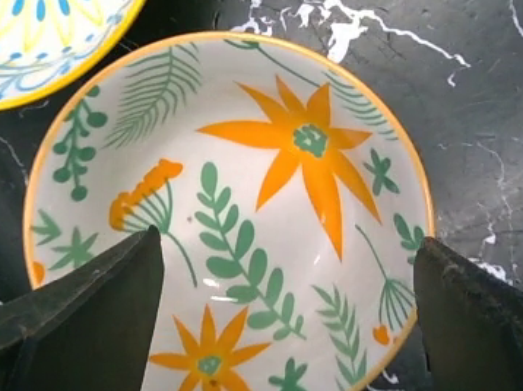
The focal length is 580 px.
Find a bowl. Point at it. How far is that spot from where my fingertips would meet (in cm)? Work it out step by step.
Where the fingertips would meet: pixel (284, 251), depth: about 14.9 cm
Bowl: pixel (278, 178), depth: about 20.9 cm
Ahead = object depth - fingertip depth = 20.9 - 14.9 = 6.0 cm
Right of the fingertips: about -0.3 cm
Down from the fingertips: about -1.9 cm
Total distance = sqrt(ahead^2 + right^2 + down^2) = sqrt(6.0^2 + (-0.3)^2 + (-1.9)^2) = 6.3 cm
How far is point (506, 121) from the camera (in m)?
0.21
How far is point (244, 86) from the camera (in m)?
0.18
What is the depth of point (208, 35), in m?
0.16
